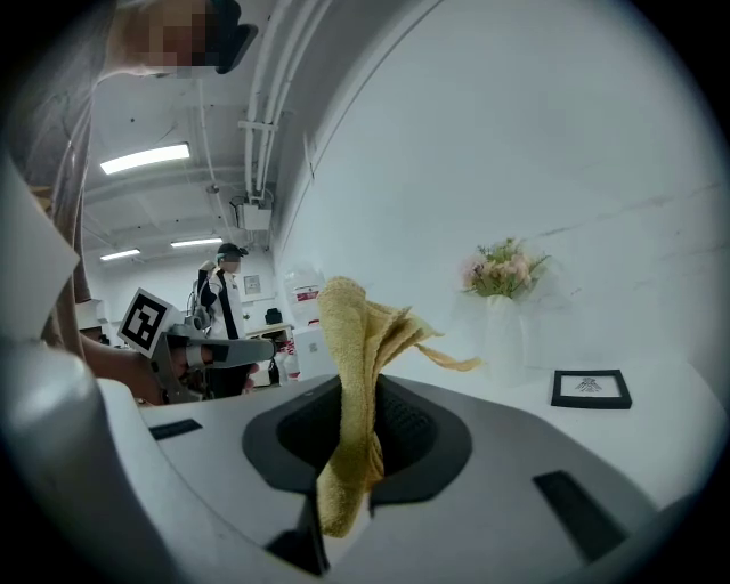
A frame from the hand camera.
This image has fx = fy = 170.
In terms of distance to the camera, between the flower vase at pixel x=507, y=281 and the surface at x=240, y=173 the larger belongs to the surface at x=240, y=173.
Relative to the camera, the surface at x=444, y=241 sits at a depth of 18.8 inches.
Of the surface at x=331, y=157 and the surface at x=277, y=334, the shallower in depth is the surface at x=331, y=157.
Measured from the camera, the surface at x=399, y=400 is 2.8 inches away.
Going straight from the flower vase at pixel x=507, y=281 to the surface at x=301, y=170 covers 84.0 inches.
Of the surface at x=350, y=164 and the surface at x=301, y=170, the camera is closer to the surface at x=350, y=164.
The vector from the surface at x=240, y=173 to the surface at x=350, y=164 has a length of 107.8 inches.
